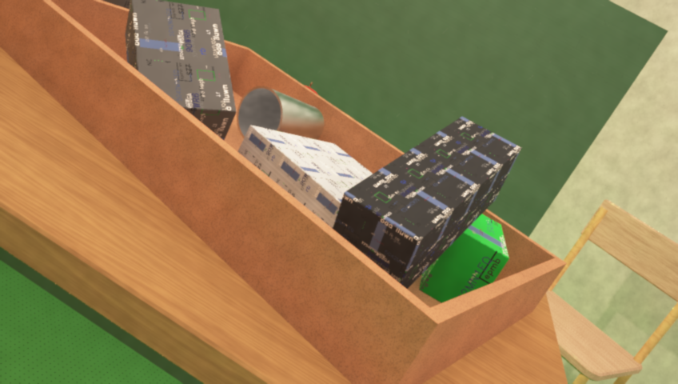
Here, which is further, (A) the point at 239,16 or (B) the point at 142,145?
(A) the point at 239,16

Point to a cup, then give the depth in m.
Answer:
[268,114], 0.818 m

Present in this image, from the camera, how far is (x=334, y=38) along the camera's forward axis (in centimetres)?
125.3

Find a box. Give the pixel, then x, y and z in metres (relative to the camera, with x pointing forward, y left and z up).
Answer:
(467, 262), at (0.590, -0.128, -0.070)

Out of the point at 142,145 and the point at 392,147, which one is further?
the point at 392,147

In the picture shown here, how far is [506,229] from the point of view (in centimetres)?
73.8

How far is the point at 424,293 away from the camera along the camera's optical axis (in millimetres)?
606

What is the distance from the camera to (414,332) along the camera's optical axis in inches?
15.00

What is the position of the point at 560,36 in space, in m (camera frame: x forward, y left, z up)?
(1.142, -0.430, 0.301)

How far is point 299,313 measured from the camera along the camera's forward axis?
430 mm

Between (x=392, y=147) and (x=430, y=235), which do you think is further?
(x=392, y=147)

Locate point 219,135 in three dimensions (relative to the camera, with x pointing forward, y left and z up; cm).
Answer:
(61.7, 12.5, 5.9)

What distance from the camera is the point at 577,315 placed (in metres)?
2.084

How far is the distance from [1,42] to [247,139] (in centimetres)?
29.3

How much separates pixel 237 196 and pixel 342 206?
8.3 centimetres

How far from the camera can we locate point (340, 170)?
0.638 m

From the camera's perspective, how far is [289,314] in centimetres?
43.5

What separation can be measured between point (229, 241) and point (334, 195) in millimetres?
122

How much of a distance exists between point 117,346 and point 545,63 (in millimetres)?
1225
